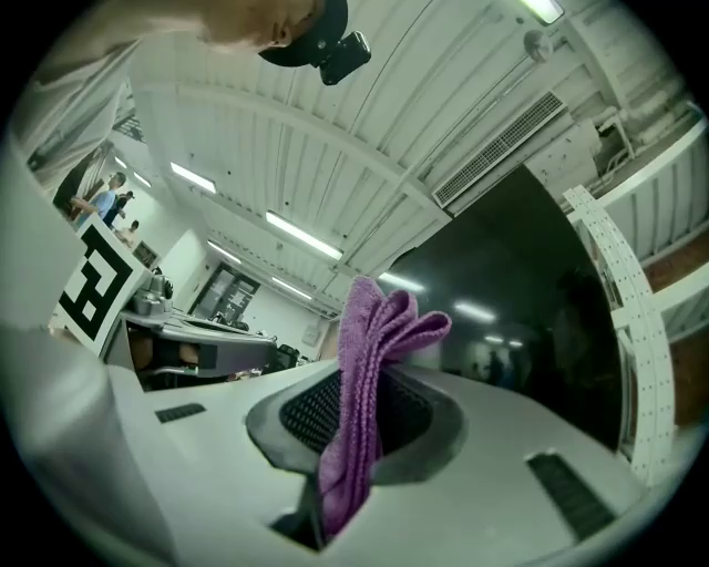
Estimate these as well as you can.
- farther one between the purple cloth near 374,327 and the spot at 322,320: The spot at 322,320
- the spot at 492,167 z distance from camera: 0.9 metres
- sensor-to-spot at 248,165 distance: 1.8 metres
- the spot at 404,150 range from camera: 1.3 metres
- distance camera to the spot at 397,179: 1.3 metres
- lens-to-spot at 234,294 distance: 4.7 metres
- the spot at 500,228 depth: 0.3 metres
